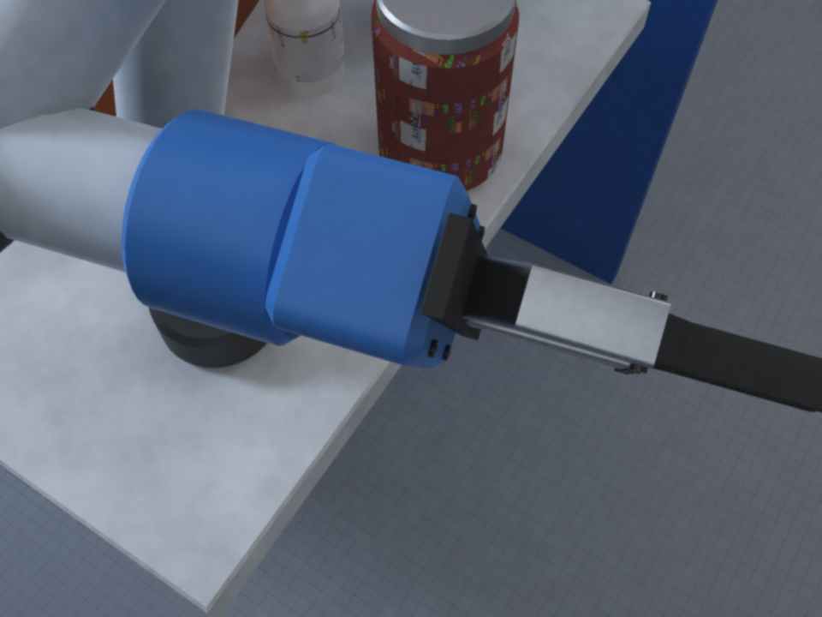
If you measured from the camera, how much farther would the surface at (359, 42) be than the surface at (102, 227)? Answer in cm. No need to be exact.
44 centimetres
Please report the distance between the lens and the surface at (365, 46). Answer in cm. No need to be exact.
69 centimetres
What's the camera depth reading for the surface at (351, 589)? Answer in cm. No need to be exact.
119 centimetres
